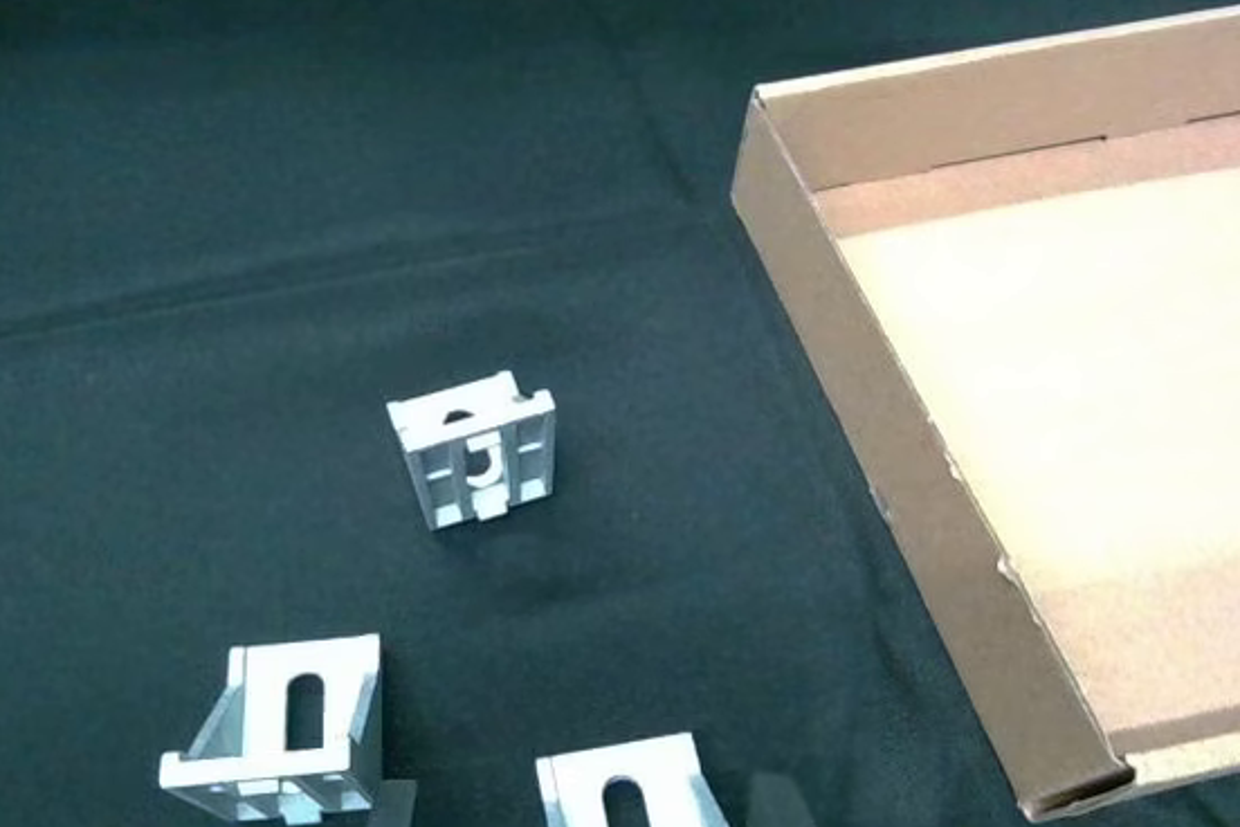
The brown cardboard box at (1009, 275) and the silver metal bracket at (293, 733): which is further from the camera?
the brown cardboard box
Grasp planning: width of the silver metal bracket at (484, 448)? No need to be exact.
3 centimetres
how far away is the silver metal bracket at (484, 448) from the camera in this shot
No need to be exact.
20 centimetres
